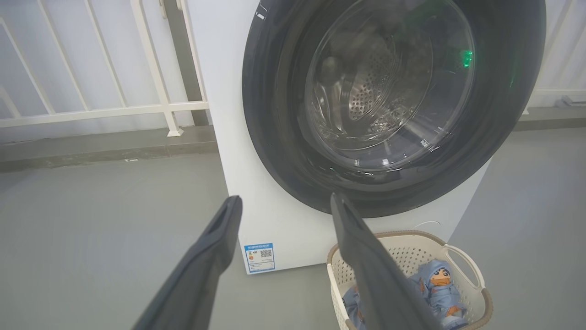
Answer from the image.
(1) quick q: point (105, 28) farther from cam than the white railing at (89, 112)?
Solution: Nope
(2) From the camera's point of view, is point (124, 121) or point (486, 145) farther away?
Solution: Point (124, 121)
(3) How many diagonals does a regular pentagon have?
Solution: Five diagonals
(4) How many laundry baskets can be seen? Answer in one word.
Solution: One
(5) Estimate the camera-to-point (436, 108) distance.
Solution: 0.438 meters
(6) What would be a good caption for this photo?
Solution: A gripper reaches toward a front-loading washing machine with a basket on the floor beside it.
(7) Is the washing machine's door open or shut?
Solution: The washing machine's round door looks shut.
